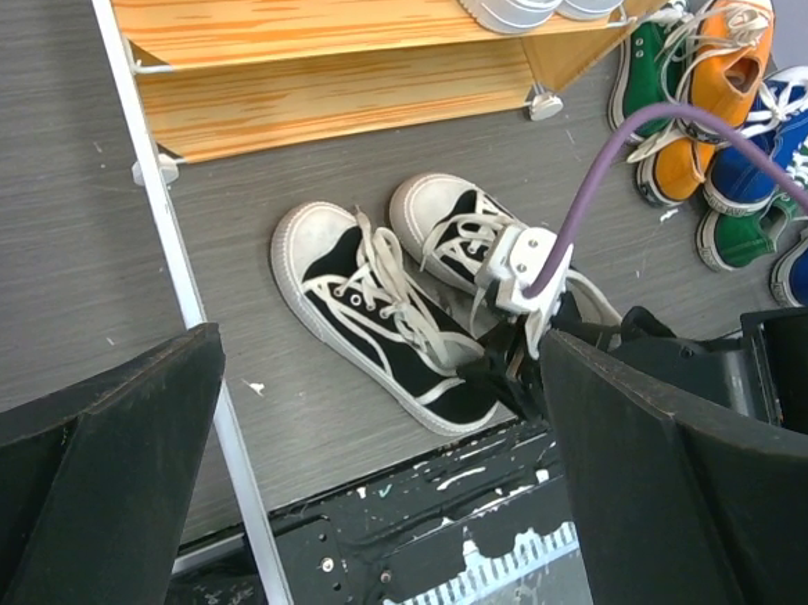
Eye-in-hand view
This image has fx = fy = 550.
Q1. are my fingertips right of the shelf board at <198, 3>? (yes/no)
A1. yes

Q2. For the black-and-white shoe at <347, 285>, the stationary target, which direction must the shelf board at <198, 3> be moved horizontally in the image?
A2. right

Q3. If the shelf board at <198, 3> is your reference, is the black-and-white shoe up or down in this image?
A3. down

